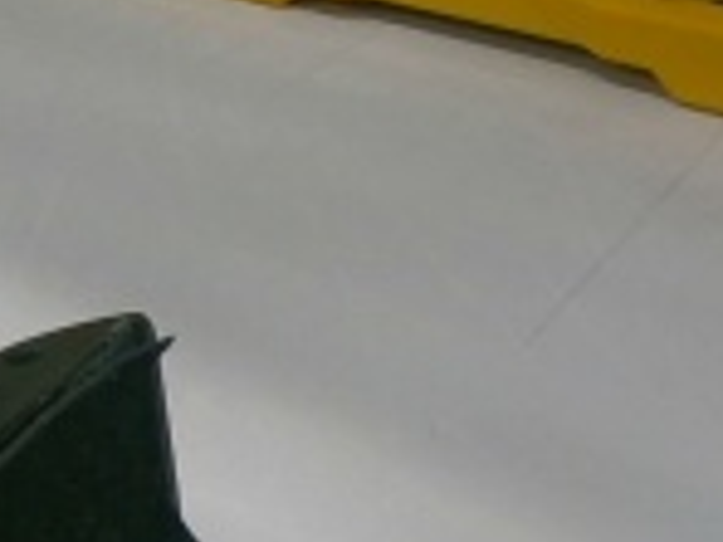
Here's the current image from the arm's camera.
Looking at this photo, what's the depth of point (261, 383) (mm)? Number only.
216
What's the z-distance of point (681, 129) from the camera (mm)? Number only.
274
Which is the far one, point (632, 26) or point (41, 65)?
point (41, 65)
